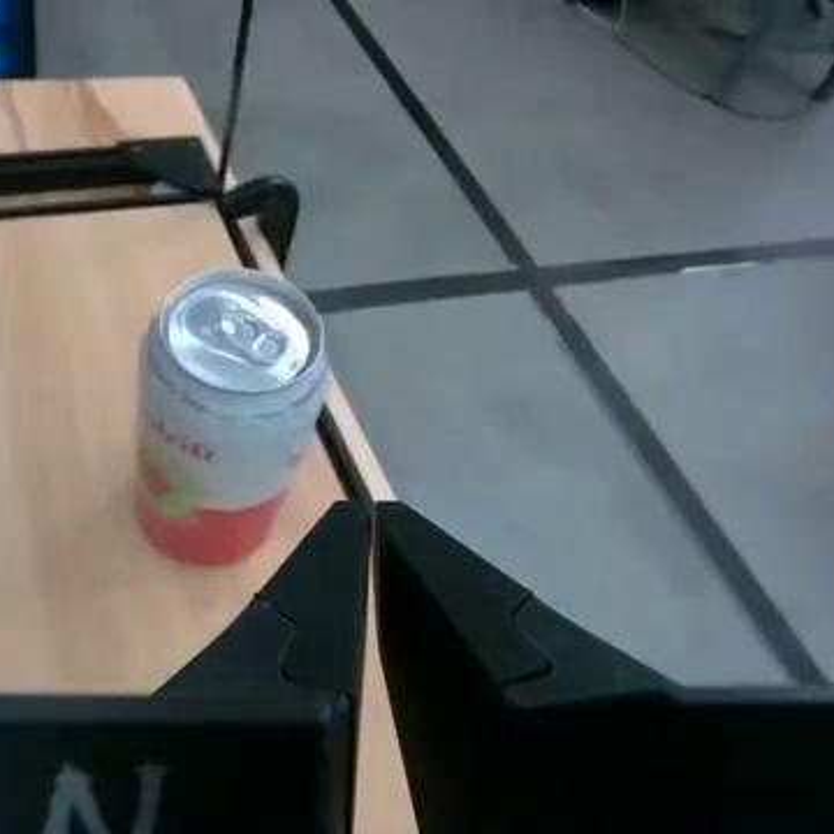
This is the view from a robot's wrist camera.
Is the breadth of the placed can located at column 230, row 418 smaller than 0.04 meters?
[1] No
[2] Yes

[1]

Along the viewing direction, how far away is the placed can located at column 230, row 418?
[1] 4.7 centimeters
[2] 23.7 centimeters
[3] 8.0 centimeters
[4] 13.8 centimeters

[2]

